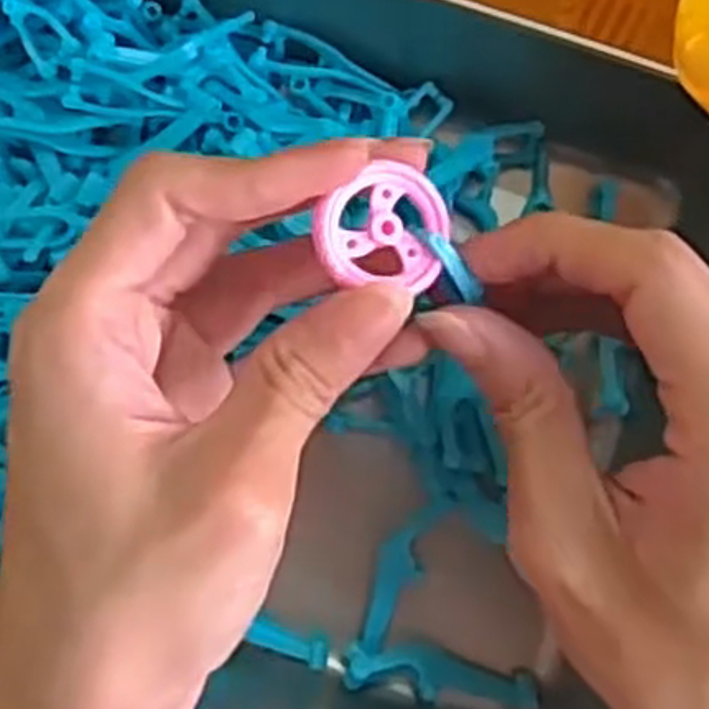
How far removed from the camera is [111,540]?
225 millimetres

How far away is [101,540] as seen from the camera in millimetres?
225

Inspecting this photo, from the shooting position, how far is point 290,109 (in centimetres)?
32.7

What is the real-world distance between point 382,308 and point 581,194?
0.129 m

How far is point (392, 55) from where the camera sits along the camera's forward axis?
0.330m

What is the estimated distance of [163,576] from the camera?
22.1cm

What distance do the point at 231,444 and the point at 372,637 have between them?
0.377 ft

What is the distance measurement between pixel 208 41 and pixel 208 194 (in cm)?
10.0

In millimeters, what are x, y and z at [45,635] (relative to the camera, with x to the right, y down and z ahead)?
(-59, 52, 226)

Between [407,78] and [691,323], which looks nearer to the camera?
[691,323]

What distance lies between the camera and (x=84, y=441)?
0.743ft

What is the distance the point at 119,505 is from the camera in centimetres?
22.6

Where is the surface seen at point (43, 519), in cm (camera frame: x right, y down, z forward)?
(-6.0, 3.1, 22.7)

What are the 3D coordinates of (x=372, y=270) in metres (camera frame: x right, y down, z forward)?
(0.004, -0.018, 0.246)

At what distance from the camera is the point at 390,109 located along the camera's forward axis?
1.043 ft

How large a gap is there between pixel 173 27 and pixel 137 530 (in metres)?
0.164

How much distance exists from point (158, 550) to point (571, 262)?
100 mm

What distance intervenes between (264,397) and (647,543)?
83 millimetres

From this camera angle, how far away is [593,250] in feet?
0.771

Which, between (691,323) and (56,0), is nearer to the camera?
(691,323)
